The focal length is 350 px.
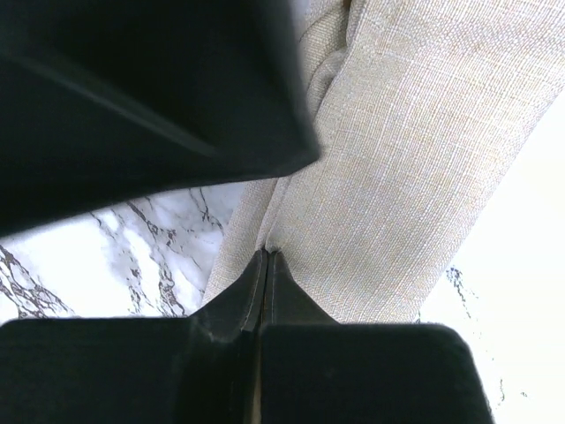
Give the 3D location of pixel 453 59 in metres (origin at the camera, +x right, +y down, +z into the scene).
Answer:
(0.061, -0.057, 0.124)

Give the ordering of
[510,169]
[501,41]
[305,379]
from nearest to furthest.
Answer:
[305,379] < [501,41] < [510,169]

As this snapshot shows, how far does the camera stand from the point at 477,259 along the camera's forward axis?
0.16 m

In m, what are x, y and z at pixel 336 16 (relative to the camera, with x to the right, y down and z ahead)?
(0.019, -0.072, 0.124)

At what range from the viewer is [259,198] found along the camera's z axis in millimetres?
146

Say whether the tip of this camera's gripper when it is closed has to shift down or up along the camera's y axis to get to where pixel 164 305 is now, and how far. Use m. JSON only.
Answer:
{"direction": "down", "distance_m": 0.026}

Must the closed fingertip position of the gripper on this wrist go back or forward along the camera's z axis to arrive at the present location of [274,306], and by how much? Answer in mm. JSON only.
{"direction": "back", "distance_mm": 63}

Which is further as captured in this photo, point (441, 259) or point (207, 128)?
point (441, 259)

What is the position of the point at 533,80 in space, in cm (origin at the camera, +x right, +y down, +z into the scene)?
(9.0, -4.9, 12.4)

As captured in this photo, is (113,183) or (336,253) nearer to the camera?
(113,183)

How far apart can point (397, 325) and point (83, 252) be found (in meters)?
0.17

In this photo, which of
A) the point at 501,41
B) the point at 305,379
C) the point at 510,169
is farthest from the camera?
the point at 510,169

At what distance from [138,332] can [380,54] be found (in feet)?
0.42

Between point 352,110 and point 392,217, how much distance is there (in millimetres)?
46

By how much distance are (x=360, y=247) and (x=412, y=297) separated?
0.04 meters

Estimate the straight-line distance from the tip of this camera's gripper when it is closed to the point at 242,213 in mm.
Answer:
23

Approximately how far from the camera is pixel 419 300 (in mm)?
159

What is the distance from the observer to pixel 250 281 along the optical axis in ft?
0.35

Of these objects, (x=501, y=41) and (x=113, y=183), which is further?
(x=501, y=41)

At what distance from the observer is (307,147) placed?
0.293ft

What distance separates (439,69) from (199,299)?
0.14 meters

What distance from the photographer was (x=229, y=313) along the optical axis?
82 millimetres

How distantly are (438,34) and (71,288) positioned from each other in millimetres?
195

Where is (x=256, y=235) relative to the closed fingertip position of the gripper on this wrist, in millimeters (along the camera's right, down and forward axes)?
(-6, -10, 2)

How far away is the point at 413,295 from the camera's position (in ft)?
0.52

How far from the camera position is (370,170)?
13.8 centimetres

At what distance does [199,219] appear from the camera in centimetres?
15.5
